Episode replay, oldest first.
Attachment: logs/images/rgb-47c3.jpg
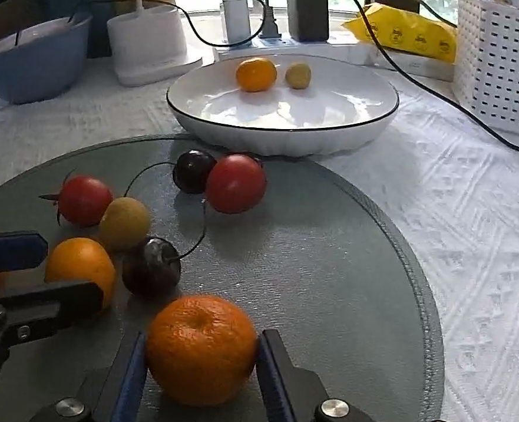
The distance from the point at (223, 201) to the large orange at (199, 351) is 9.6 cm.
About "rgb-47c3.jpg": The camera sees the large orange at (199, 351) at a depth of 10.2 cm.
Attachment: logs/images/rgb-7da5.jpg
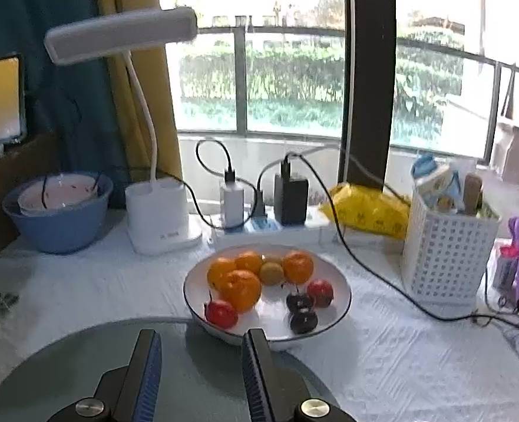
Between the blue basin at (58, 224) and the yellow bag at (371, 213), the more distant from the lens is the yellow bag.
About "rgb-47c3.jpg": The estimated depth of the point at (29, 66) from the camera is 31.8 cm.
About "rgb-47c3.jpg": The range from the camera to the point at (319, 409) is 7.5 cm.
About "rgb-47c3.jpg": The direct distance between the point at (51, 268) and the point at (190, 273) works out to 6.4 cm.
